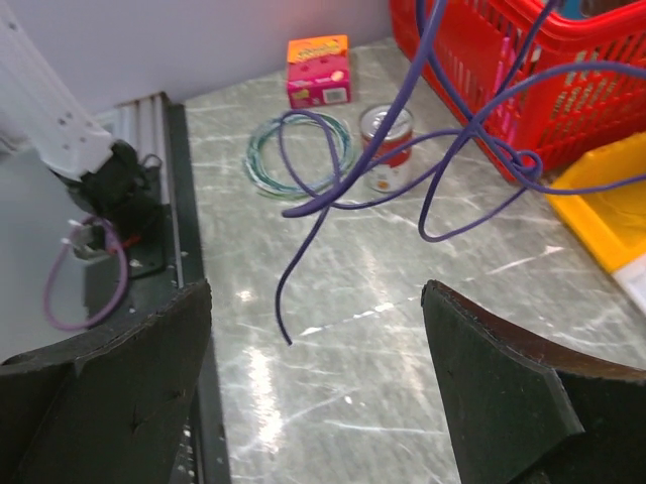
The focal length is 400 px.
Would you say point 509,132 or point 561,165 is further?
point 561,165

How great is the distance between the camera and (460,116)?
58.9cm

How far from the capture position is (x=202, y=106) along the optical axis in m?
0.71

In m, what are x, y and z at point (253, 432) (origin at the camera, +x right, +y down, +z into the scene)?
(-0.080, 0.200, 0.410)

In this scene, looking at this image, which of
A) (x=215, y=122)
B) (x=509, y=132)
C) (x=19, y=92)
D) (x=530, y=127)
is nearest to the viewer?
(x=19, y=92)

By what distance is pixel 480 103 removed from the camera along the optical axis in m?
0.50

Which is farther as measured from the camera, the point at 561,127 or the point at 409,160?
the point at 409,160

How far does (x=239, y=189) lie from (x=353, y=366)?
0.31 meters

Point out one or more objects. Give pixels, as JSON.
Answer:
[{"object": "purple cable", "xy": [454, 141]}]

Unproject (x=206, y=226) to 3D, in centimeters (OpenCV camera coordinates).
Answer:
(-17.7, -1.9, 56.6)

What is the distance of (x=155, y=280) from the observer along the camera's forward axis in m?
0.52

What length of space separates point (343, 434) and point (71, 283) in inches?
16.50

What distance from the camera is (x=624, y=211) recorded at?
18.85 inches

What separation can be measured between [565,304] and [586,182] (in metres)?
0.15

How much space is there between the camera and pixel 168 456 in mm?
110

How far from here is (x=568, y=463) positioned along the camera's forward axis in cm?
6.3

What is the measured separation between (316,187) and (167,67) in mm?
387

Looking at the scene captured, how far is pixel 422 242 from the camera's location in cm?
50.1
